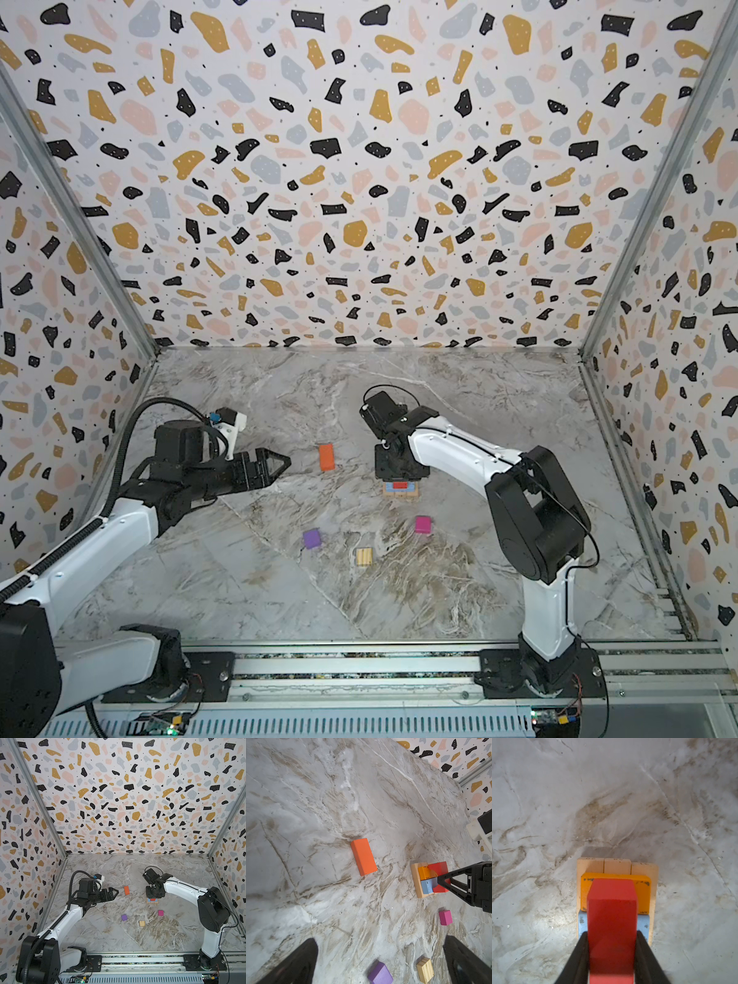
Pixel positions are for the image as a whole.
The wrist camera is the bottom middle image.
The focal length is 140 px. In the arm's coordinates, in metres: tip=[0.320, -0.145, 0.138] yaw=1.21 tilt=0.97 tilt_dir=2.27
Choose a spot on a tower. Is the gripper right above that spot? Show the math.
Tower: at (423, 876)
Where the gripper would land: (326, 933)
Offset right in the image: about 0.192 m
Offset up in the image: about 0.100 m
Image right, in the arm's axes = (cos(yaw), sin(yaw)) = (cos(1.21), sin(1.21)) = (0.353, 0.936)
Image up, in the arm's axes = (-sin(yaw), cos(yaw)) = (-0.936, 0.353)
Move = offset right * image right + offset up * image up = 0.192 * (0.353, 0.936) + 0.100 * (-0.936, 0.353) = (-0.026, 0.215) m
Target = tip + move = (0.320, -0.145) + (-0.026, 0.215) = (0.294, 0.070) m
Distance to move = sqrt((-0.026)^2 + 0.215^2) = 0.217 m
Lined up (within 0.02 m)? 0.217 >= 0.02, so no
